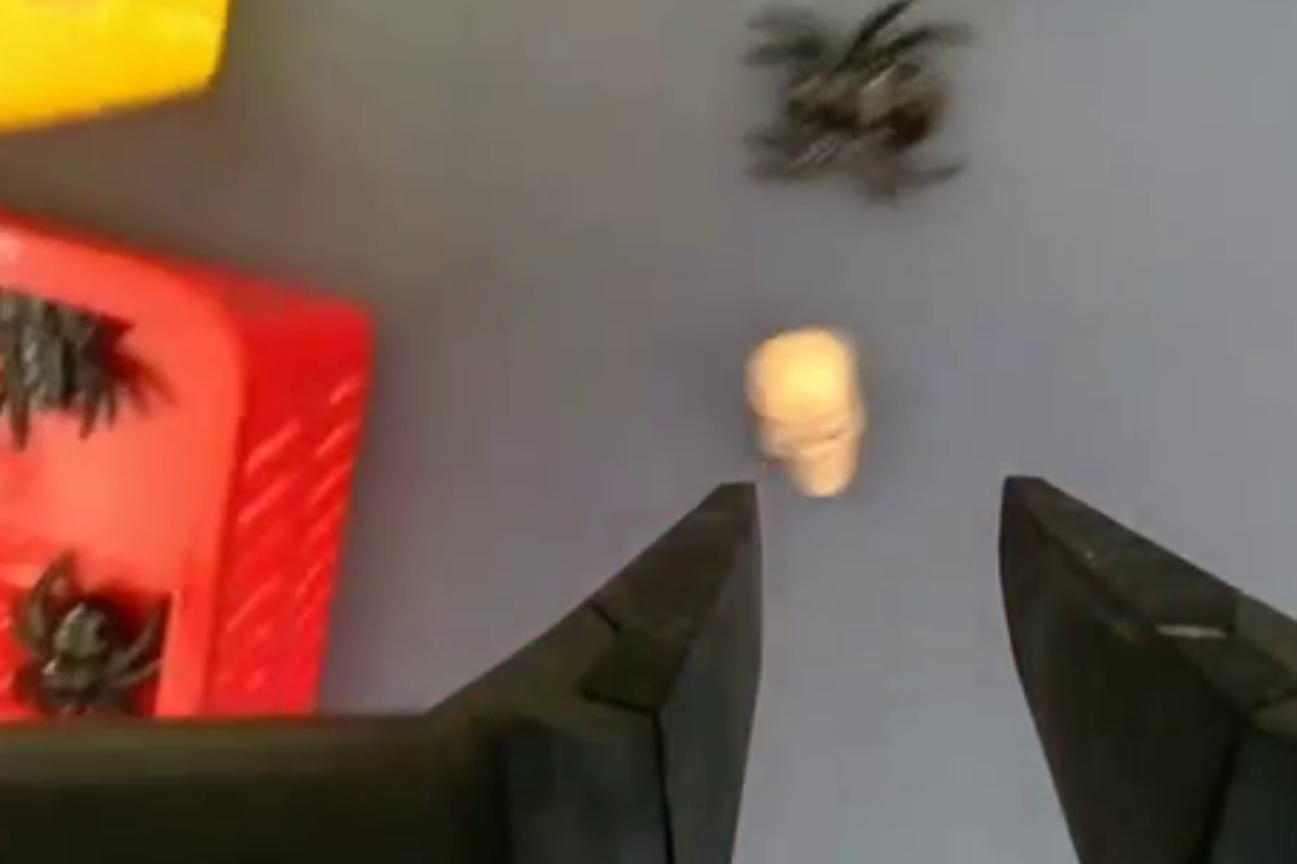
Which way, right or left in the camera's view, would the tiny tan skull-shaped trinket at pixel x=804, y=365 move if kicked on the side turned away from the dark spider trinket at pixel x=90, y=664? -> Left
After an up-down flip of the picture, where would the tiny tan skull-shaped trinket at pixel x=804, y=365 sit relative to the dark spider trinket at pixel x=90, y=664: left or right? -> Right
